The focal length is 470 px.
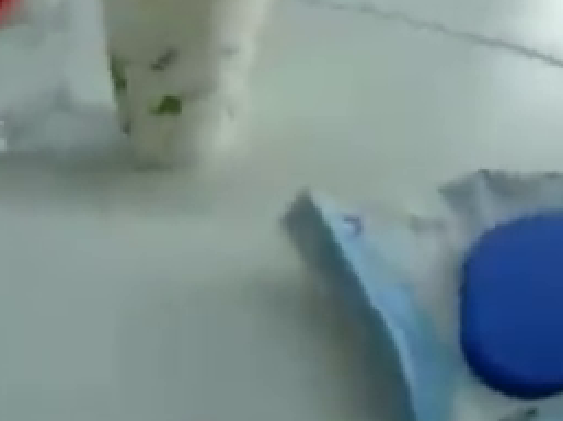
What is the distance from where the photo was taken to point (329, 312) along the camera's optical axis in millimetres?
153

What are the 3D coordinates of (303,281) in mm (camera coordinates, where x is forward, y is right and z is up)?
(161, 7, -25)

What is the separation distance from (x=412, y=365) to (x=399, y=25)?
29.4 centimetres

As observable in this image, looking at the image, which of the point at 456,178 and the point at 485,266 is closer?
the point at 485,266

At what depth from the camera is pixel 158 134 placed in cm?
18.1

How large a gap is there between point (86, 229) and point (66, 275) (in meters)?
0.021

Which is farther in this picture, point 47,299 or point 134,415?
point 47,299

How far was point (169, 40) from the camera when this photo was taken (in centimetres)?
14.8

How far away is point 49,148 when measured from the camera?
0.198m

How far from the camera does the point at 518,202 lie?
7.28 inches

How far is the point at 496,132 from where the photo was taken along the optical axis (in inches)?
9.82

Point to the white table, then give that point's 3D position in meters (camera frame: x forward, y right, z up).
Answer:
(18, 362), at (0.128, -0.089, -0.044)

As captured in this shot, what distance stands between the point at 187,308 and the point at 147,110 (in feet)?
0.247

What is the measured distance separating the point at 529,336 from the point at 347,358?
0.063m

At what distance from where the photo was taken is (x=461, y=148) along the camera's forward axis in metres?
0.232

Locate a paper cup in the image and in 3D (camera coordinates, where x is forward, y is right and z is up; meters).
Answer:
(182, 44), at (0.150, -0.036, 0.056)

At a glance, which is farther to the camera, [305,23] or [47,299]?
[305,23]

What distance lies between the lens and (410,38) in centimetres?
32.7

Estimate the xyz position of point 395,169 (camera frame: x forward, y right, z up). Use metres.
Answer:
(0.212, 0.052, 0.019)
